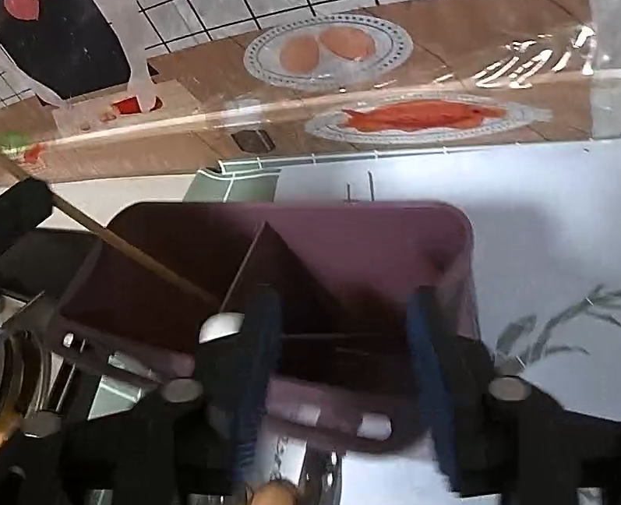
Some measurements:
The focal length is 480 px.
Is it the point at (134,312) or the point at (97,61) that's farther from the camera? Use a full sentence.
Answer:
Out of the point at (134,312) and the point at (97,61), the one further from the camera is the point at (97,61).
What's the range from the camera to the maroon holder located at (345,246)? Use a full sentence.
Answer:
From where the picture was taken, the maroon holder located at (345,246) is about 0.209 m away.
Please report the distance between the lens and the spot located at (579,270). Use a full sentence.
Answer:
The camera sees the spot located at (579,270) at a depth of 0.235 m.
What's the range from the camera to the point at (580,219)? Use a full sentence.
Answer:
The point at (580,219) has a depth from the camera of 0.249 m.
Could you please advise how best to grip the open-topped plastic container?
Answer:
Gently, by one of its walls
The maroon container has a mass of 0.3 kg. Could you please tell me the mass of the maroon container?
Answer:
0.3 kg
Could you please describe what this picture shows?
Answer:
A two-fingered gripper is positioned over a maroon divided container with a thin wooden stick in it, on a pale surface in front of a covering printed with food pictures.
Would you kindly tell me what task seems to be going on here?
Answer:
A gripper seems to be reaching into or taking hold of a divided container on a kitchen counter.
